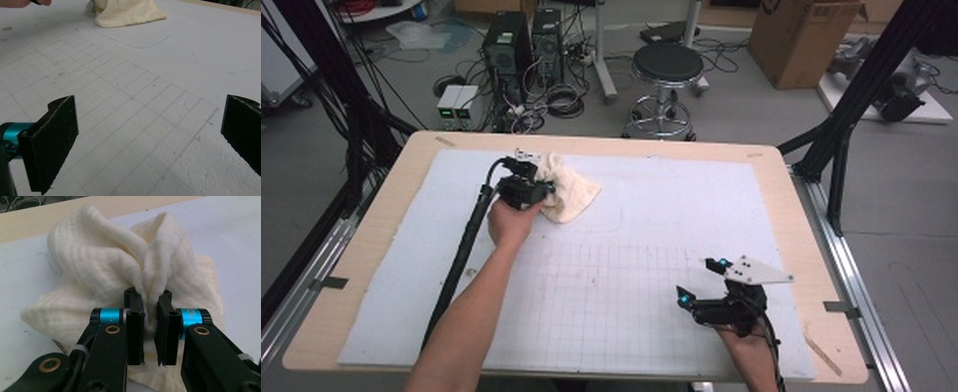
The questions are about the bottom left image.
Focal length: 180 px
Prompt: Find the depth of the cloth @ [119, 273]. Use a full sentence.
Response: The distance from the camera to the cloth @ [119, 273] comes out to 11.4 centimetres.

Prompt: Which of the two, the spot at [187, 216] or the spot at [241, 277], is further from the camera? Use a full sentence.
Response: Between the spot at [241, 277] and the spot at [187, 216], the one that lies farther from the camera is the spot at [187, 216].

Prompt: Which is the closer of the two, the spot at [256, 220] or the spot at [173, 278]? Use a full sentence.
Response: Of the spot at [256, 220] and the spot at [173, 278], the lower depth value goes to the spot at [173, 278].

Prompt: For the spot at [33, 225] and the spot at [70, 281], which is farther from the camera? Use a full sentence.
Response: As for the spot at [33, 225] and the spot at [70, 281], the farther away is the spot at [33, 225].

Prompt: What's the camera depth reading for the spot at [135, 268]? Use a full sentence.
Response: Judging by eye, the spot at [135, 268] is 10.8 centimetres from the camera.

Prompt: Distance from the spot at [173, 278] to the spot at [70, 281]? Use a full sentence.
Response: The estimated distance from the spot at [173, 278] to the spot at [70, 281] is 7.5 centimetres.

